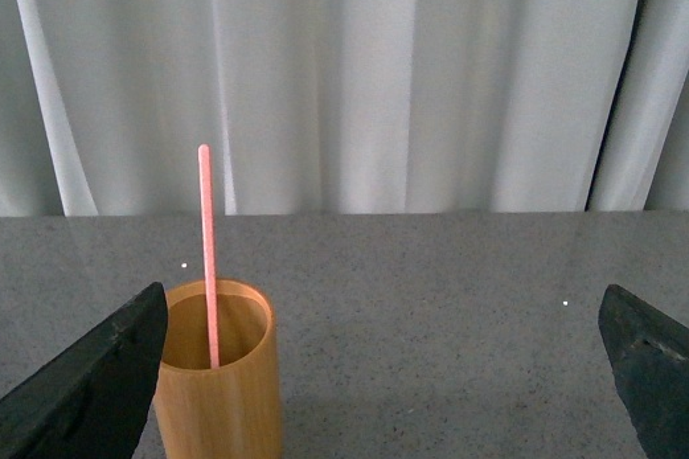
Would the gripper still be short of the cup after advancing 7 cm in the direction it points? Yes
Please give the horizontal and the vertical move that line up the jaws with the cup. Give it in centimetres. 7.2 cm to the left and 19.7 cm down
